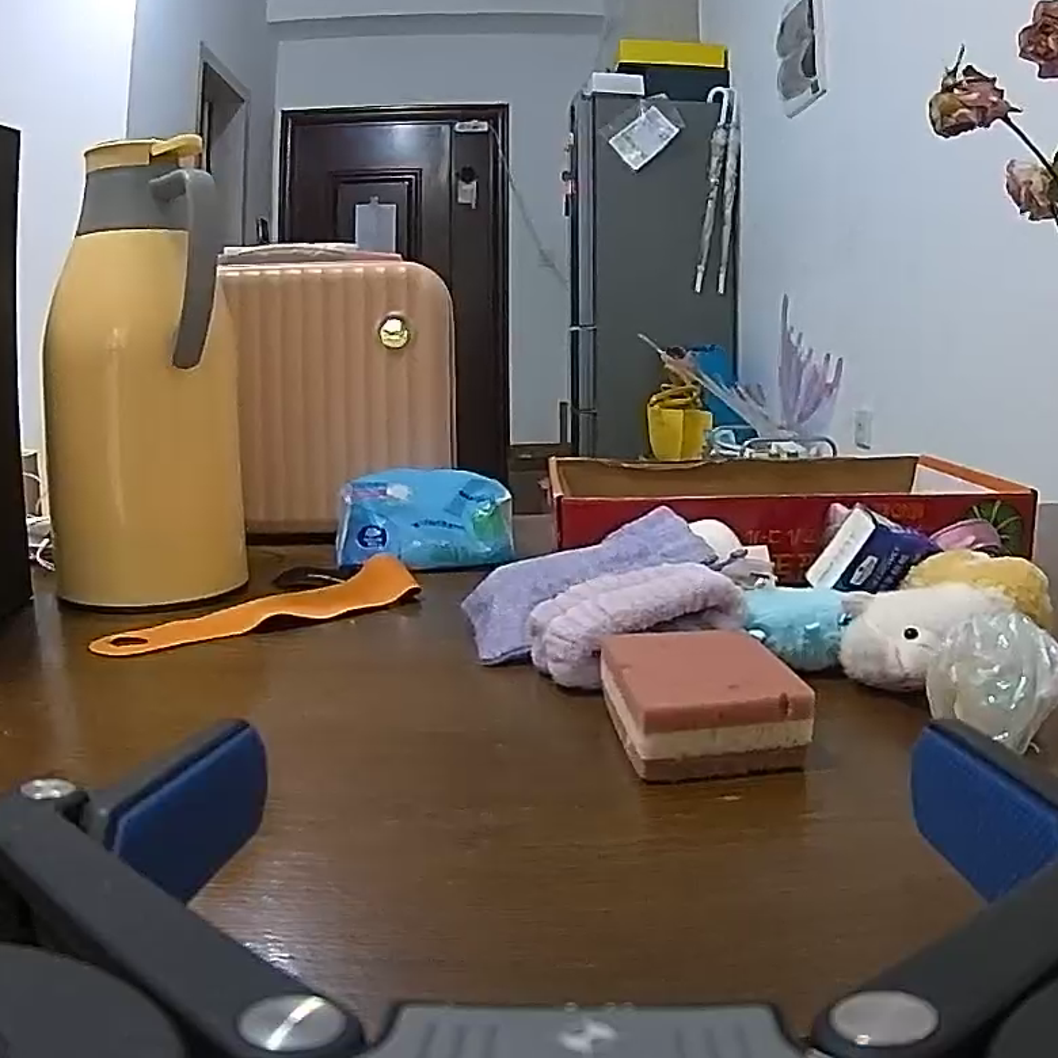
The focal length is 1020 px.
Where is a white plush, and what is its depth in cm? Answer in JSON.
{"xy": [894, 634], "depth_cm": 45.9}
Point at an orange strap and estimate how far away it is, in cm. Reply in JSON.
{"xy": [258, 612], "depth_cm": 60.5}
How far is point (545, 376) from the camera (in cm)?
514.6
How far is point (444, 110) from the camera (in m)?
4.987
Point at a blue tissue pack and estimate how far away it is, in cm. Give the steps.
Pixel: (421, 516)
Opposite edges: (341, 520), (510, 520)
Size in the image = 510 − 341 = 169 px
Actual size ≈ 12.7 cm
Depth = focal length × actual size ÷ size in the image = 1020 × 12.7 ÷ 169 = 76.7 cm
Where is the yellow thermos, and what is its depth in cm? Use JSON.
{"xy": [141, 387], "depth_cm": 59.6}
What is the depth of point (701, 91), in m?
3.440
